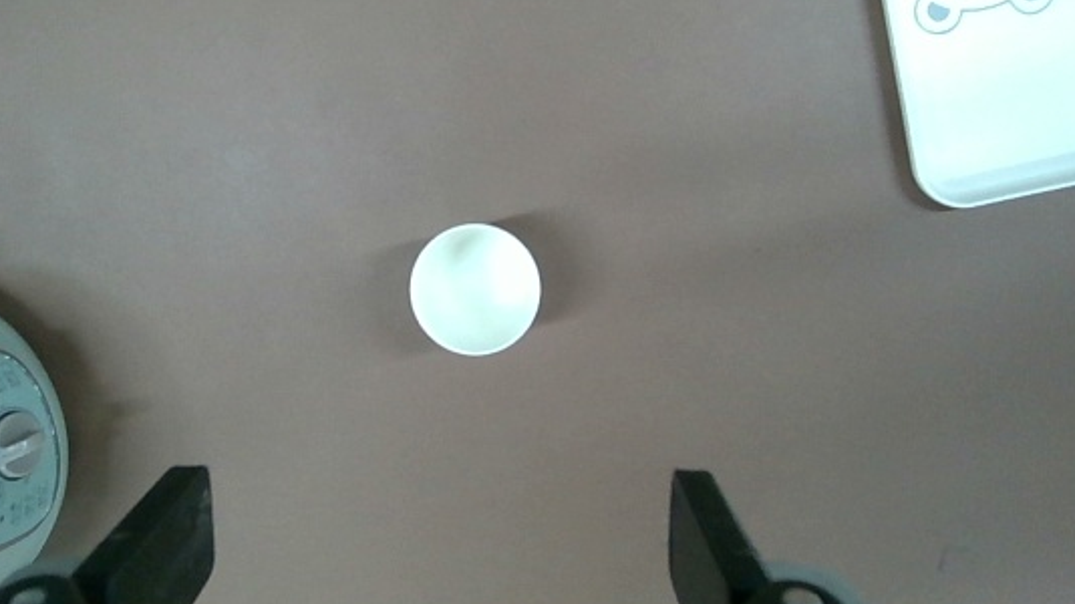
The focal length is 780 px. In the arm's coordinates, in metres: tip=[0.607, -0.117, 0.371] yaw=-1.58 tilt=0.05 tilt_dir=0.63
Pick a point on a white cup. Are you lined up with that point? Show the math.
White cup: at (476, 278)
Going straight down, the gripper lands at: (491, 286)
Gap right in the image ≈ -0.010 m
Gap up in the image ≈ 0.005 m
Image right, in the arm's axes = (cos(yaw), sin(yaw)) = (cos(-1.58), sin(-1.58)) = (-0.009, -1.000)
Image up, in the arm's axes = (-sin(yaw), cos(yaw)) = (1.000, -0.009)
Move = gap right × image right + gap up × image up = -0.010 × (-0.009, -1.000) + 0.005 × (1.000, -0.009) = (0.005, 0.010) m
New position = tip + move = (0.607, -0.117) + (0.005, 0.010) = (0.612, -0.107) m
Distance to move = √(0.005² + 0.010²) = 0.011 m
Lined up (within 0.02 m)? 0.011 < 0.02, so yes
